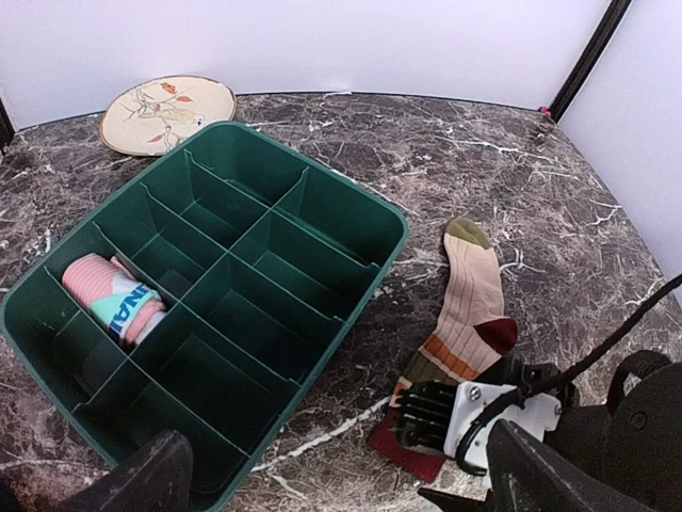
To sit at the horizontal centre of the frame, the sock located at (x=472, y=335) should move left.
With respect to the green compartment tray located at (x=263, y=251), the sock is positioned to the right in the frame.
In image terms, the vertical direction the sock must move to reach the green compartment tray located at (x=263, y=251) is up.
